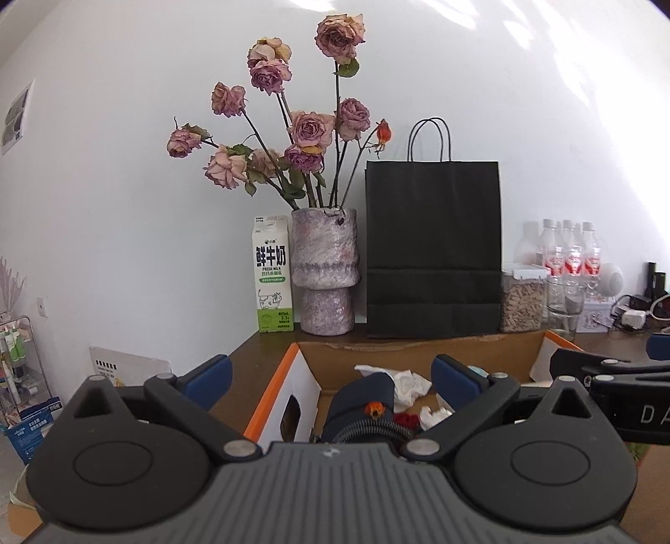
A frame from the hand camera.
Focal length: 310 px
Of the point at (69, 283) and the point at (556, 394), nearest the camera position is the point at (556, 394).
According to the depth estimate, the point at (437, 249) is 540 millimetres from the camera.
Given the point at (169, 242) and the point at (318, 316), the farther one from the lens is the point at (169, 242).
